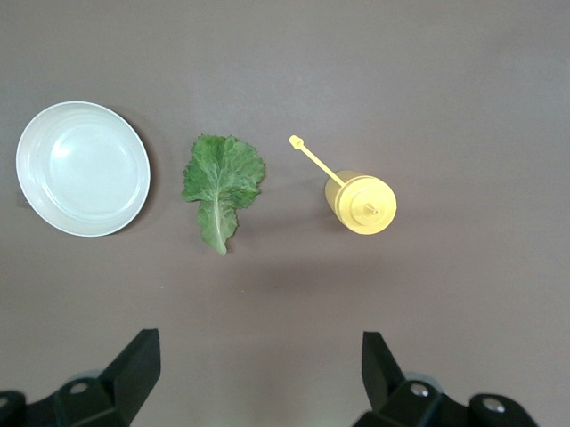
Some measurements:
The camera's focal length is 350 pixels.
- At what distance from the camera does the yellow squeeze bottle at pixel column 360, row 203 appear, in cm?
- 35.6 cm
- What's the straight distance from the lettuce leaf at pixel column 223, row 182 over to the spot at column 538, row 78, in cm?
- 48.0 cm
- How far is the cream plate at pixel column 83, row 169 from me, looking through this camera, in cm?
- 52.3 cm
- What's the range from the camera to the lettuce leaf at pixel column 223, row 182, in cm?
- 50.8 cm
- Please tell me the depth of the spot at column 530, row 31 as seen from the camera. [cm]
- 48.1 cm
